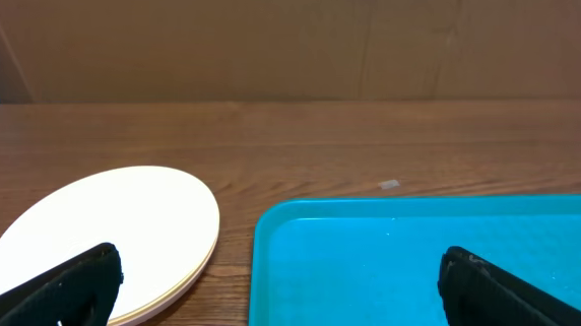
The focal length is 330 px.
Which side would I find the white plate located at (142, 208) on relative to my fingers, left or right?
Left
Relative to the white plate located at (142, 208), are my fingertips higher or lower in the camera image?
Lower
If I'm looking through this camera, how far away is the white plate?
34.8 cm
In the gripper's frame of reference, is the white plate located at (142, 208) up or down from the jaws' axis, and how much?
14.2 cm down
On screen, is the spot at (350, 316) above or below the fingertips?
Below
